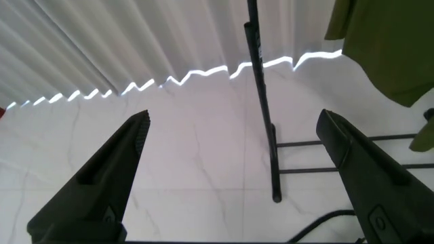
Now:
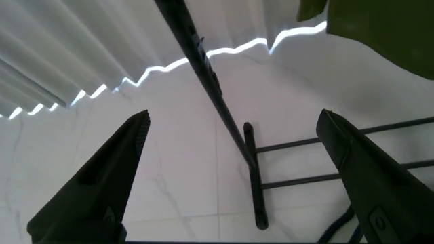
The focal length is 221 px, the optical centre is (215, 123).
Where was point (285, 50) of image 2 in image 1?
[306, 69]
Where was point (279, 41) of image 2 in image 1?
[302, 61]
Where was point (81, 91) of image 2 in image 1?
[132, 83]
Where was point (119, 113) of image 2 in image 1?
[164, 105]
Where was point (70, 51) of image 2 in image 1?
[133, 51]
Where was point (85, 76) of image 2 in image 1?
[139, 69]
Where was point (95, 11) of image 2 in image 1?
[161, 23]
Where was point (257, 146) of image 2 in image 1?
[277, 142]
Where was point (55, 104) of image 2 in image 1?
[109, 92]
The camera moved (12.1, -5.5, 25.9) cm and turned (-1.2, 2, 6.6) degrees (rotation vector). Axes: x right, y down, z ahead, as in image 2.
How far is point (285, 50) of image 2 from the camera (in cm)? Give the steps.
Match in image 1: (306, 69)
Lens distortion: small
Corrected for the turn = (306, 69) rotated by (1.2, -2, -6.6) degrees = (291, 55)
Shift in x = 291 − 285 = 6 px, too small to triangulate
Depth ≈ 110.4 cm
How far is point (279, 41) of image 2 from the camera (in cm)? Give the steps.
Match in image 1: (302, 61)
Lens distortion: small
Corrected for the turn = (302, 61) rotated by (1.2, -2, -6.6) degrees = (286, 48)
Shift in x = 286 − 279 = 7 px, too small to triangulate
Depth ≈ 114.5 cm
